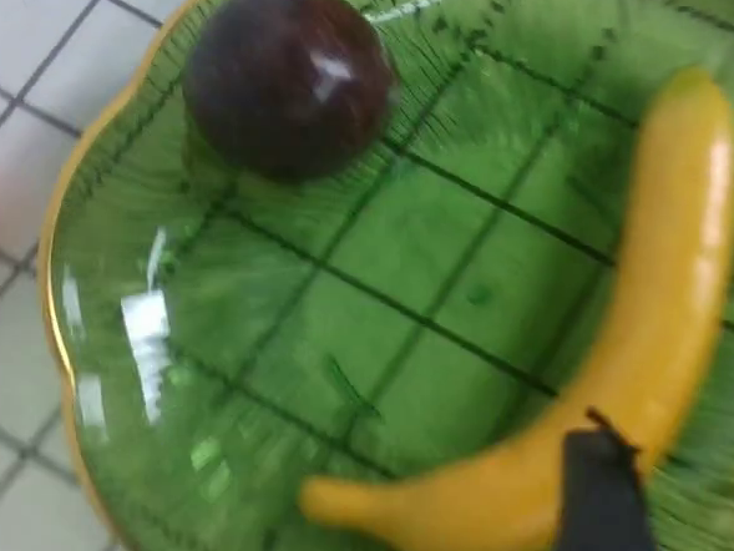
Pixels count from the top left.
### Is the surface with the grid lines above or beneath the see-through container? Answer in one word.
Beneath

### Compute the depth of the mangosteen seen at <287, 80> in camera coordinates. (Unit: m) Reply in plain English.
The camera's distance to the mangosteen seen at <287, 80> comes out to 0.301 metres.

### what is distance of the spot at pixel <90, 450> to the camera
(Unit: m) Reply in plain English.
Judging by eye, the spot at pixel <90, 450> is 0.313 metres from the camera.

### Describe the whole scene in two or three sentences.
A see-through green dish with a wavy gold rim sits on a white surface marked with a grid of dark lines. It holds a curved yellow banana and a round, dark purplish-brown fruit. A blurry dark object, probably part of the gripper, pokes in at the bottom edge over the banana.

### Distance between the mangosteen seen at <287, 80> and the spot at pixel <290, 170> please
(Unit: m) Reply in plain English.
The segment joining the mangosteen seen at <287, 80> and the spot at pixel <290, 170> has a length of 0.029 metres.

